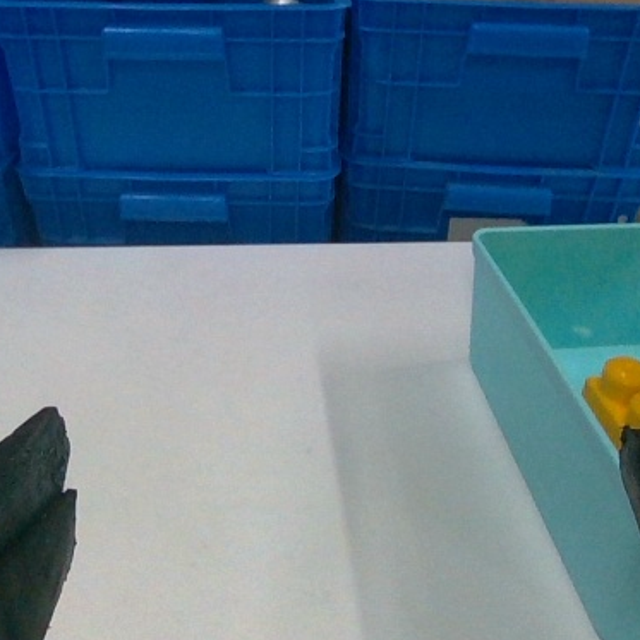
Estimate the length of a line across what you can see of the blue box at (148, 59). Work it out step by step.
Physical span ≈ 29.1 cm
Endpoints: (7, 59), (340, 59)
Span in pixels = 340 − 7 = 333 px
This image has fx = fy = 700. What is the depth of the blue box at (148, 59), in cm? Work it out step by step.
Depth = focal length × physical span / span in pixels = 700 × 29.1 / 333 = 61.2 cm
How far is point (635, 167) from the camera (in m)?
0.689
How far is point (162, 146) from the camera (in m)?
0.649
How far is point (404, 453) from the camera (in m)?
0.428
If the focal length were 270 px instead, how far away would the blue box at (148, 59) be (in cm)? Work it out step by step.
Depth = focal length × physical span / span in pixels = 270 × 29.1 / 333 = 23.6 cm
